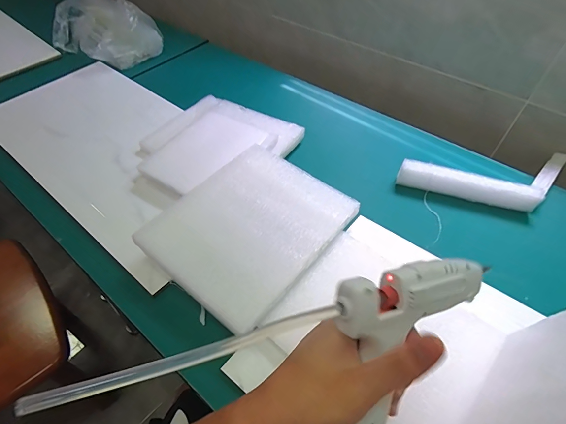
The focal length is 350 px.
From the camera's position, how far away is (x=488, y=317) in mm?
419

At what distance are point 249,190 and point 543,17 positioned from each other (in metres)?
0.551

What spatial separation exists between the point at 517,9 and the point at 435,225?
378 millimetres

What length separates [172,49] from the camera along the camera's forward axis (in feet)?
2.936

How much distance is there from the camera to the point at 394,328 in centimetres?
21.8

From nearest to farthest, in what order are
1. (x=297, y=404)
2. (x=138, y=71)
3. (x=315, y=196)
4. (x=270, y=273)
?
(x=297, y=404) < (x=270, y=273) < (x=315, y=196) < (x=138, y=71)

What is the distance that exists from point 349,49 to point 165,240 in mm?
715

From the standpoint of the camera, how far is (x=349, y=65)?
92.1cm

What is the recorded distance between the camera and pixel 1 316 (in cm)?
72.9

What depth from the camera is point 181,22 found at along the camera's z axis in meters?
1.157

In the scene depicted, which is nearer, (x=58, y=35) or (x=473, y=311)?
(x=473, y=311)

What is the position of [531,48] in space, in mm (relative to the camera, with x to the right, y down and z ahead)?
(413, -273, 659)

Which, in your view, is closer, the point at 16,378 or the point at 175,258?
the point at 175,258

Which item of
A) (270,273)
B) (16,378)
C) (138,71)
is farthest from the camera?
(138,71)

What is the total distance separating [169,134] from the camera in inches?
23.66

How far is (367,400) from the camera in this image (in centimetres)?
20.2

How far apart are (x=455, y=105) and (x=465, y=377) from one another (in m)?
0.604

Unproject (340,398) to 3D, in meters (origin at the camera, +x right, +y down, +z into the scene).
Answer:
(0.033, 0.110, 0.203)

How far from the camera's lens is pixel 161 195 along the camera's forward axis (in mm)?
534

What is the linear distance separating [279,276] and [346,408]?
21.0cm

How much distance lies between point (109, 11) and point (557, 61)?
0.892 m

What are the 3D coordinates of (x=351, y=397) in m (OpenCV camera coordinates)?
(0.039, 0.109, 0.202)

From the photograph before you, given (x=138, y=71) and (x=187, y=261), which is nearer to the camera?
(x=187, y=261)
